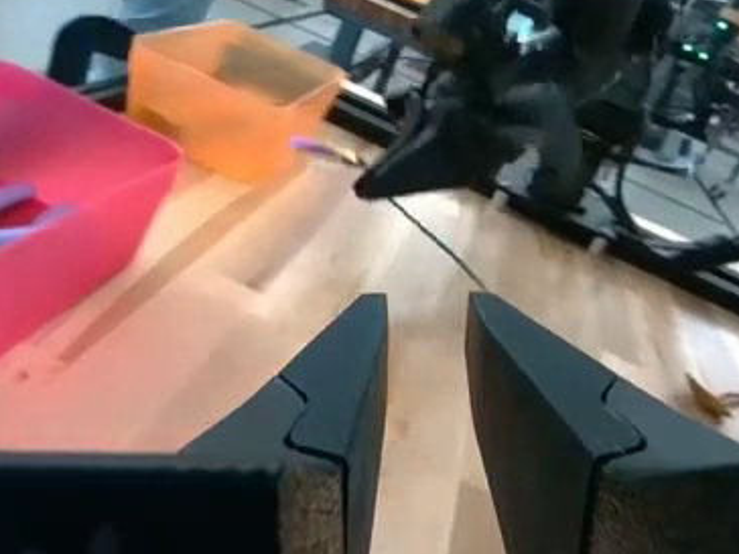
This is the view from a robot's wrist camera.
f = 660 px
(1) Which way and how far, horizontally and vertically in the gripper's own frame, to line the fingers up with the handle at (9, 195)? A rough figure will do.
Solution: 21 centimeters to the left and 6 centimeters down
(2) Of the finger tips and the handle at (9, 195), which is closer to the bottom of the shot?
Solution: the finger tips
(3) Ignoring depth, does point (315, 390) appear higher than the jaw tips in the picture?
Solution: no
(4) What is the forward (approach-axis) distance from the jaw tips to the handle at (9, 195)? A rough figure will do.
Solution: 24 centimeters
